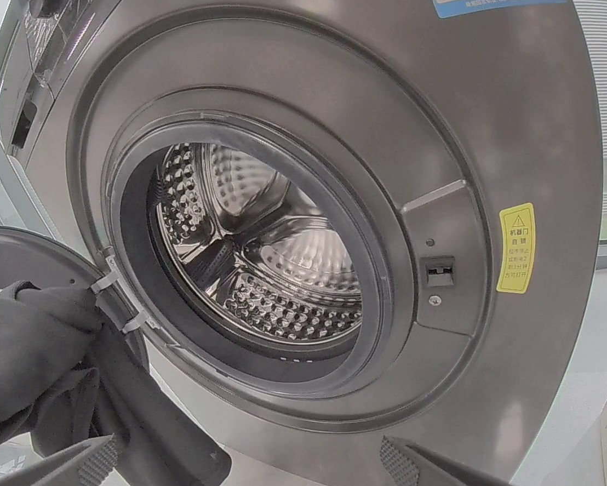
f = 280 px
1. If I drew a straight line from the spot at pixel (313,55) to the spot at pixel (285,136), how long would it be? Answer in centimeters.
4.9 cm
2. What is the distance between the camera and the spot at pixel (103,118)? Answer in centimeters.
21.7 cm
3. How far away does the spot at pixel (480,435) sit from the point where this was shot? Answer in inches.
8.6 in
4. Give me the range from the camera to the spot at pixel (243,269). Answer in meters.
0.640 m
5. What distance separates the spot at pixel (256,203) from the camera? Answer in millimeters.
567 mm
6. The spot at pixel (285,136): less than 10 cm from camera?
no
